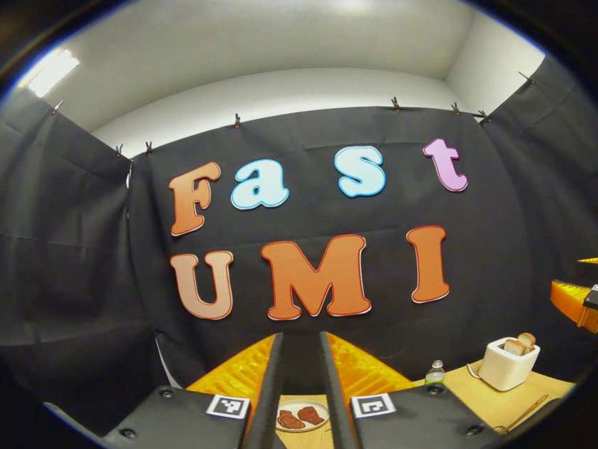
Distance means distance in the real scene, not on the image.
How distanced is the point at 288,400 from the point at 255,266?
59.9 centimetres

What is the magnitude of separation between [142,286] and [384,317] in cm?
107.8

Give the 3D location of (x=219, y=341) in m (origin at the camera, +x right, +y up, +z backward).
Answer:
(-0.325, -0.534, -0.754)

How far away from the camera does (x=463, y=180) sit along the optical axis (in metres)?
0.684

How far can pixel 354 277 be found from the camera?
675mm

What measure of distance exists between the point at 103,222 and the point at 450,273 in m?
1.442

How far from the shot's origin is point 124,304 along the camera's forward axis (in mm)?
736

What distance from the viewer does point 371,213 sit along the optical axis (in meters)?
0.728

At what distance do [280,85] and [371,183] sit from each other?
107.4 centimetres

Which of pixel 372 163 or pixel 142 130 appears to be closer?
pixel 372 163

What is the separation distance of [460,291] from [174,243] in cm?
116.4

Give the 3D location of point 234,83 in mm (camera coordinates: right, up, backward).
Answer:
(-466, 1178, -1297)

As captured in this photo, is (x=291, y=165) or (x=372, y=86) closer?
(x=291, y=165)

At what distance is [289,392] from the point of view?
633 millimetres

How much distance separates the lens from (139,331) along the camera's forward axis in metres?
0.739

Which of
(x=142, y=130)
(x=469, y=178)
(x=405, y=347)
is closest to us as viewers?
(x=405, y=347)

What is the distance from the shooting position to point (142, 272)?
89.1cm

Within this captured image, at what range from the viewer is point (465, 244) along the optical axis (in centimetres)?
62.0

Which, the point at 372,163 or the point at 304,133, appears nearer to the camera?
the point at 372,163

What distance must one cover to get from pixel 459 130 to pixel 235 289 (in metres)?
1.241

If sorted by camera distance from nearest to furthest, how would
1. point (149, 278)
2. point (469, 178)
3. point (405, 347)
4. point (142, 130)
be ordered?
point (405, 347) → point (469, 178) → point (149, 278) → point (142, 130)

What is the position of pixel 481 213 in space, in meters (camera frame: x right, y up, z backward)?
(0.674, 0.061, -0.628)

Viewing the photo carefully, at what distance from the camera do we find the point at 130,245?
3.001 feet
